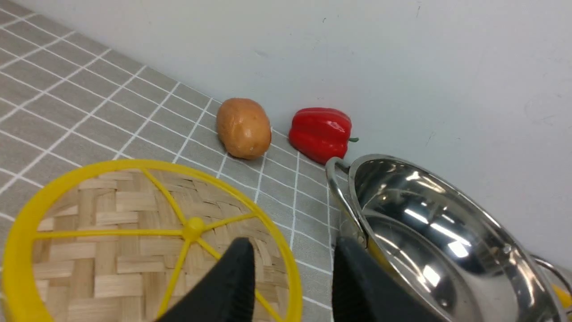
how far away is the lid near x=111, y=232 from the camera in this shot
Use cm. 27.7 cm
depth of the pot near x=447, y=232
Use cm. 52.4 cm
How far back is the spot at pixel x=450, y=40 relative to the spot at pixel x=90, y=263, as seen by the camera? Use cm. 27.2 cm
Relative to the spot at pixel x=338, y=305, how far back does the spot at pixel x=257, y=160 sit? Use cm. 38.6 cm
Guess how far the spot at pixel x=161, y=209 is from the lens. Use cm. 31.2 cm
